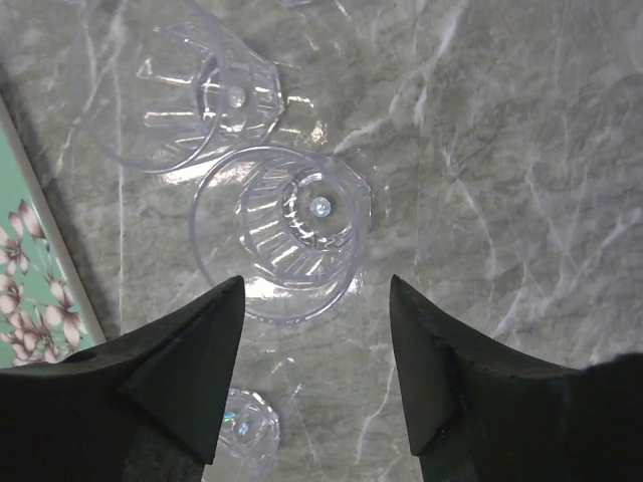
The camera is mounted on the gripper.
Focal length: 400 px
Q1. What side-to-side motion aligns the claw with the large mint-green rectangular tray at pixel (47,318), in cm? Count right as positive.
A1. -25.0

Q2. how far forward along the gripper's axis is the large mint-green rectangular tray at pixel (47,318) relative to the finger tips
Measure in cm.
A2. 8.7

